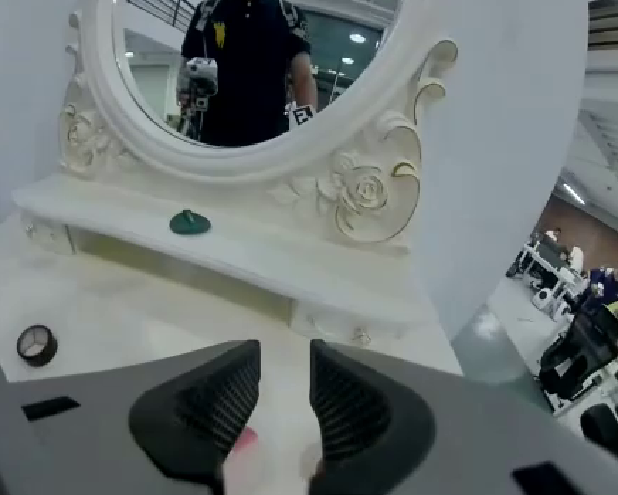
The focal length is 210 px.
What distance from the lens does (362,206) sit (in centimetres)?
28.1

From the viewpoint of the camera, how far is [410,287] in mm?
297

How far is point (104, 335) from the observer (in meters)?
0.180

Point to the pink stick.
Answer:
(244, 440)

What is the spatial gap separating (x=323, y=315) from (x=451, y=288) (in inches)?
13.01

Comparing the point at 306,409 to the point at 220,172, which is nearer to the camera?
the point at 306,409

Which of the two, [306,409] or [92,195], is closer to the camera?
[306,409]

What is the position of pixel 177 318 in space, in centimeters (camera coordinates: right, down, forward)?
(-16.9, 9.5, 24.3)

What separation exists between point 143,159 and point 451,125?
0.456m

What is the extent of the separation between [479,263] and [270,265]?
16.65 inches

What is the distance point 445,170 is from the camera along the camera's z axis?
283 millimetres

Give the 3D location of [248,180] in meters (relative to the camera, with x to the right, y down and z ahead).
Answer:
(-0.082, -0.092, 0.277)

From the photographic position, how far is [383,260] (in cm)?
34.3

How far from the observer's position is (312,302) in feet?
0.751

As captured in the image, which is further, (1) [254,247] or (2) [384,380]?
(1) [254,247]

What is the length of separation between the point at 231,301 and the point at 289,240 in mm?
125

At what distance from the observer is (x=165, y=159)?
257 millimetres

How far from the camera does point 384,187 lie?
0.899 ft
